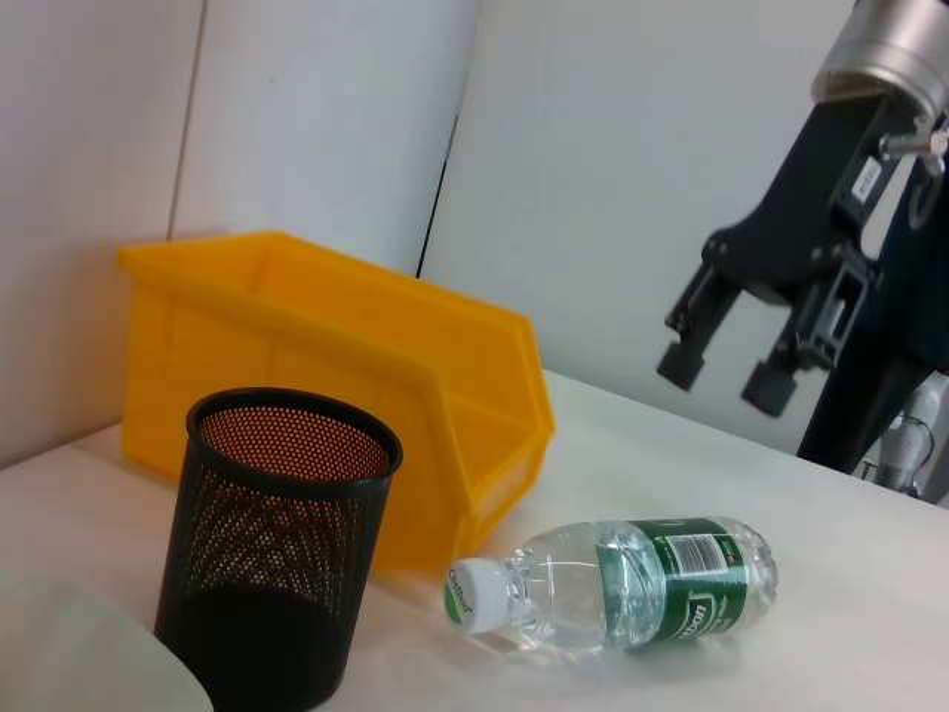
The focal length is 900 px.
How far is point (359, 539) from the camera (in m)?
0.33
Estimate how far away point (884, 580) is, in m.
0.59
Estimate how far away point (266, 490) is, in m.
0.31
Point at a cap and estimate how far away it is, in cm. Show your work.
Location: (476, 582)
Edge pixels: (477, 559), (477, 632)
Span in the image = 632 - 559 = 73 px
Physical span ≈ 3.0 cm
Depth = focal length * physical span / span in the image = 900 * 3.0 / 73 = 37.0 cm
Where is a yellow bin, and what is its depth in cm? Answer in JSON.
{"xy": [269, 307], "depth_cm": 43.0}
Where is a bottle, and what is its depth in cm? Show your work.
Location: (608, 585)
Edge pixels: (609, 523), (613, 646)
Span in the image = sqrt((613 - 609)^2 + (646 - 523)^2) = 123 px
Physical span ≈ 5.6 cm
Depth = focal length * physical span / span in the image = 900 * 5.6 / 123 = 41.0 cm
